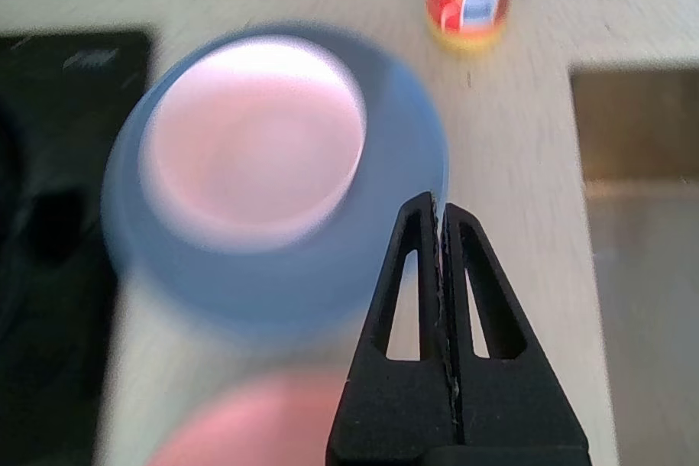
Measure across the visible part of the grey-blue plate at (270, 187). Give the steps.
True span: about 20.4 cm
Edge pixels: (200, 315), (355, 35)
Span in the image = sqrt((355 - 200)^2 + (315 - 35)^2) = 320 px
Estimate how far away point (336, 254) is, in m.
0.296
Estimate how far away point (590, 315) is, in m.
0.294
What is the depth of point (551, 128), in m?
0.330
